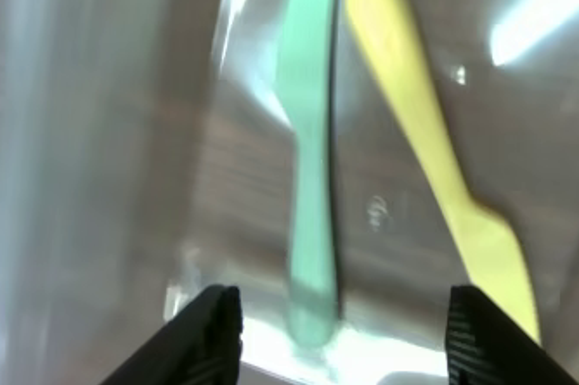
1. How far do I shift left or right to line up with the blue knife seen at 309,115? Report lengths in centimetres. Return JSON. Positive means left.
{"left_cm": 1.1}
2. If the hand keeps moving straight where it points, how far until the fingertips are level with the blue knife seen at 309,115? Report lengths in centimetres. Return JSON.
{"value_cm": 13.8}
